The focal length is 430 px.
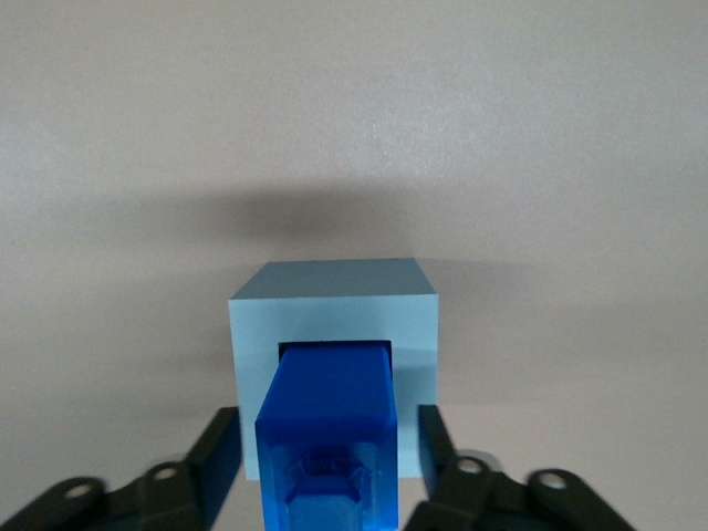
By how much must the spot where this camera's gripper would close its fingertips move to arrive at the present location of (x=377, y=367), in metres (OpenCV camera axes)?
(0.017, -0.014, 0.010)

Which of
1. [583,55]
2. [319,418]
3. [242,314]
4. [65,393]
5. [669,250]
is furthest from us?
[65,393]

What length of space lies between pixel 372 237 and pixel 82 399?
220 mm

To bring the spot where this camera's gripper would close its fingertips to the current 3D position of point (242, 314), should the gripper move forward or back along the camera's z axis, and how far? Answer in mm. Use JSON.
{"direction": "forward", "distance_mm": 29}

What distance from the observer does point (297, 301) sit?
0.599ft

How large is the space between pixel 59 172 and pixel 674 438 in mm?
426

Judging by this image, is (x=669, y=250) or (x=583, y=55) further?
(x=669, y=250)

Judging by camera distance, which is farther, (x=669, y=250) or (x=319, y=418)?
(x=669, y=250)

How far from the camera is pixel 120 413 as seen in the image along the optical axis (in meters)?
0.281

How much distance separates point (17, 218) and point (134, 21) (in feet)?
0.445

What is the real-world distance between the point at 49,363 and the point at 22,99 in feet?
0.531

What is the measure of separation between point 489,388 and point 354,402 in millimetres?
168

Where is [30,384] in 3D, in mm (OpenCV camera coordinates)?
(-216, 78, 277)

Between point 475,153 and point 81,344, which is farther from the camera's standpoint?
point 81,344

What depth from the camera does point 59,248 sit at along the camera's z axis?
25.7 centimetres

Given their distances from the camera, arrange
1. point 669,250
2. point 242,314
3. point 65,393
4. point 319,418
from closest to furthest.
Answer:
point 319,418 → point 242,314 → point 669,250 → point 65,393

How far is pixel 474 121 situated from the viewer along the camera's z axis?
240 millimetres

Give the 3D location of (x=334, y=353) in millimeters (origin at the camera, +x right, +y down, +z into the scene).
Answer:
(-10, 37, 179)

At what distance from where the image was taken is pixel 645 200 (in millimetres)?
249

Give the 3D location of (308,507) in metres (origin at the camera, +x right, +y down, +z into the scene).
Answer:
(-0.014, 0.064, 0.113)

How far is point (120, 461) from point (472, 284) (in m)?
0.266

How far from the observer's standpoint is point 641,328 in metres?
0.267

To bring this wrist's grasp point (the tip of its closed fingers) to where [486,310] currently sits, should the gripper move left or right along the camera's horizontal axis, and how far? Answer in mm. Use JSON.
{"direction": "right", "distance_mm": 89}

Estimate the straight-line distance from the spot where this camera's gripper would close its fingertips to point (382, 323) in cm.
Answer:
4.6

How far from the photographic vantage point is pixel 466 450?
287mm

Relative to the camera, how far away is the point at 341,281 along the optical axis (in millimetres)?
209

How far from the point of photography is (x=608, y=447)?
28.6 centimetres
